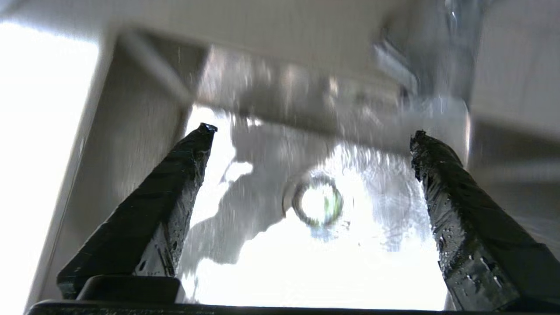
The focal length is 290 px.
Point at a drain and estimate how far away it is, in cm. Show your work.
Location: (317, 201)
Opposite edges: (305, 178), (329, 225)
Size in the image = sqrt((329 - 305)^2 + (225 - 178)^2) = 53 px
Real size ≈ 8.8 cm
Depth = focal length * real size / size in the image = 290 * 8.8 / 53 = 48.2 cm
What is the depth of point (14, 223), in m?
0.243
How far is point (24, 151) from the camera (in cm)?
24.9
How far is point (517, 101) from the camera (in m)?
0.277
